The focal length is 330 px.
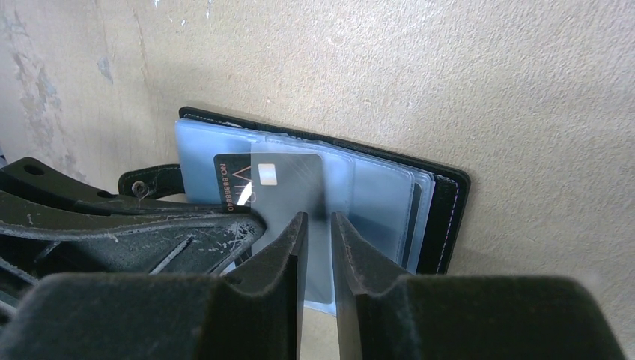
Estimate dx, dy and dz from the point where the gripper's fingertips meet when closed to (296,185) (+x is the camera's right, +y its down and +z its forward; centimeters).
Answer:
(-1.1, -1.5, 0.2)

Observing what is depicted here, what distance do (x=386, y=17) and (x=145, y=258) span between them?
0.483 ft

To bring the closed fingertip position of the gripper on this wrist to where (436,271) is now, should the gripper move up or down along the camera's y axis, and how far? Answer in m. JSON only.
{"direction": "down", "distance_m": 0.020}

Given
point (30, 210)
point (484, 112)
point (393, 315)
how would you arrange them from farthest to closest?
point (30, 210) → point (484, 112) → point (393, 315)

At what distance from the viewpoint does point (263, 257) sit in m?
0.092

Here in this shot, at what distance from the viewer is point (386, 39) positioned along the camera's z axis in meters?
0.115

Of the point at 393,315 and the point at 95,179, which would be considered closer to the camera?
the point at 393,315

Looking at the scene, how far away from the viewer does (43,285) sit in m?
0.033

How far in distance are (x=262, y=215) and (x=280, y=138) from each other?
1.63 inches

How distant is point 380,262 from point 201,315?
0.204ft

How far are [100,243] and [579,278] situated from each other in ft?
0.627

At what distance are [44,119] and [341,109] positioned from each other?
343 mm

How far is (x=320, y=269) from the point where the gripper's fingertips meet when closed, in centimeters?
2.9

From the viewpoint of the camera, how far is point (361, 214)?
140 millimetres

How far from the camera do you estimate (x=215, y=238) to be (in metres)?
0.160

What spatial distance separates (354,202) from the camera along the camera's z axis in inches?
5.50

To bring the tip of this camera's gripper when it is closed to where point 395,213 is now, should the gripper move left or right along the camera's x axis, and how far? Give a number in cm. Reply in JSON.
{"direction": "right", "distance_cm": 3.0}

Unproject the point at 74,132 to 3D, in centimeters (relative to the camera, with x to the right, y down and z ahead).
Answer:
(-22.7, -4.8, 29.3)

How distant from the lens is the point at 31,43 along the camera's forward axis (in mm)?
272

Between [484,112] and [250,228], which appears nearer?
[484,112]

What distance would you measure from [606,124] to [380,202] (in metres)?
0.075

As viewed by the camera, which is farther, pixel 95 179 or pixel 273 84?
pixel 95 179

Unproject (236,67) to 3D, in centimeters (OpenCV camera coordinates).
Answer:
(-4.3, -5.8, 15.8)

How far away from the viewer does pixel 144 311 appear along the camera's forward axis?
0.103ft

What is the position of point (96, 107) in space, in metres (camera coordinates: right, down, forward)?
(-0.178, -0.061, 0.252)

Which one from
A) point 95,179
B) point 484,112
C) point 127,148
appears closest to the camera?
point 484,112

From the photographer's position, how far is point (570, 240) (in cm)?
10.7
